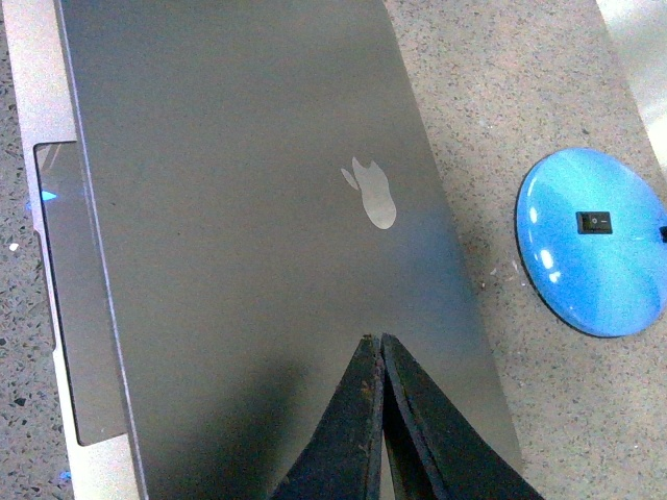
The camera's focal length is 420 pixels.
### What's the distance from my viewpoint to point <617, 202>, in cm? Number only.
28.8

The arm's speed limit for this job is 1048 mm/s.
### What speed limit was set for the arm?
1048 mm/s

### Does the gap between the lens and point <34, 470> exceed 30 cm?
No

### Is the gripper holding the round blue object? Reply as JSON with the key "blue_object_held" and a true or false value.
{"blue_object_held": false}

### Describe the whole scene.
A grey laptop with a fruit-shaped logo on its lid lies on a speckled grey-brown surface, with the lid seen at an angle and part of the base showing at the left. To the right is a shiny round blue object with a small dark rectangle on it. A dark, pointed gripper part reaches in from the bottom edge.

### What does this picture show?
It shows a grey laptop and a round blue object on a speckled surface, seen from above a dark pointed gripper.

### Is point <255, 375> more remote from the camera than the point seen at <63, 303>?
No

